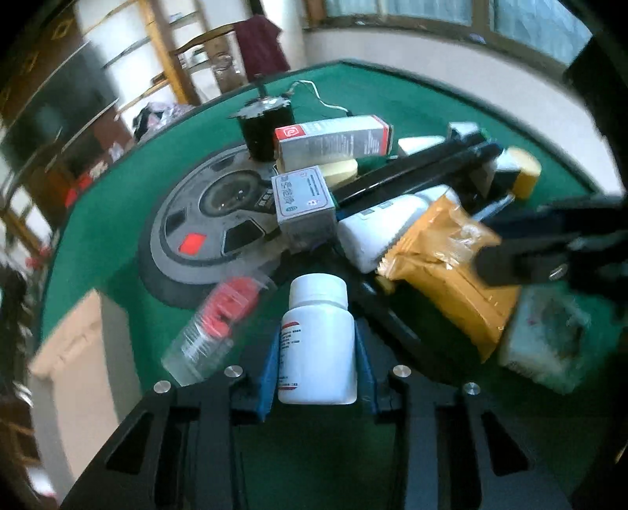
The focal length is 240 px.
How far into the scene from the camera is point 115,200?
269mm

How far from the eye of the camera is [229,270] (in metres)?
0.155

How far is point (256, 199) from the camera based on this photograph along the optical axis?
19.0 centimetres

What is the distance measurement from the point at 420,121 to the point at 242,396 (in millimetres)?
306

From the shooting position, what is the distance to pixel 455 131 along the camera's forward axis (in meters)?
0.163

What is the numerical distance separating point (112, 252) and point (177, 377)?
18.4 cm

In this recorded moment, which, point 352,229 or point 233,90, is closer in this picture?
point 352,229

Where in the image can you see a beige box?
(79,353)

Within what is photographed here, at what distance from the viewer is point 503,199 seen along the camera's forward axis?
0.143 metres

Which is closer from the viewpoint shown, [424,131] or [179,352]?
[179,352]

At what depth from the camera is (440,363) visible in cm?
10.3

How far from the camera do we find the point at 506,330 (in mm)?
103

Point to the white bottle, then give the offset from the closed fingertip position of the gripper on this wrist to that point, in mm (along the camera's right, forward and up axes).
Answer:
(318, 337), offset (1, -38, 6)

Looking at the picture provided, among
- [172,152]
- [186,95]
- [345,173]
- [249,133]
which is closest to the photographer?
[345,173]

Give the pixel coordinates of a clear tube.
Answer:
[214,326]

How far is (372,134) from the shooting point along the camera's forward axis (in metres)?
0.157

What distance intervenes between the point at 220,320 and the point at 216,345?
0.016 meters

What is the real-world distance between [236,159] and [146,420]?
0.249 m

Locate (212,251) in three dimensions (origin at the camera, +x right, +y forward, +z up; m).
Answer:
(-0.076, 0.167, 0.011)

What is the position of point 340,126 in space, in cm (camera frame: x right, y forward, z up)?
(1.8, 15.3, 10.1)
